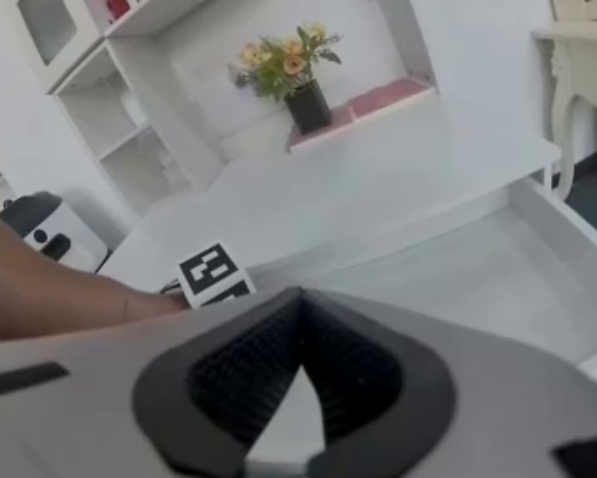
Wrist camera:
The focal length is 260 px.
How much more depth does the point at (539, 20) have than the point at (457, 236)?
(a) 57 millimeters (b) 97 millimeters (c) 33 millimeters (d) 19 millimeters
b
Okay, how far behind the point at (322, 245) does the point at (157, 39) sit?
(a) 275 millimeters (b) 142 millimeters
a
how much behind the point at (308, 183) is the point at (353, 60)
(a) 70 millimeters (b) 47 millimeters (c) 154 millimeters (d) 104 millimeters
c
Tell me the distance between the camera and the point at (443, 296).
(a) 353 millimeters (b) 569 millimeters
a
